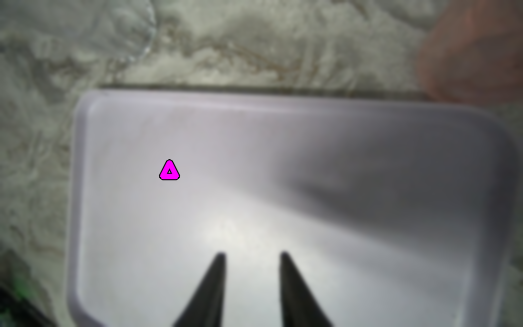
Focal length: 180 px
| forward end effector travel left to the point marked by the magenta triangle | 3.9 in. |
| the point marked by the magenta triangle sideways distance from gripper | Left by 3.4 in. |
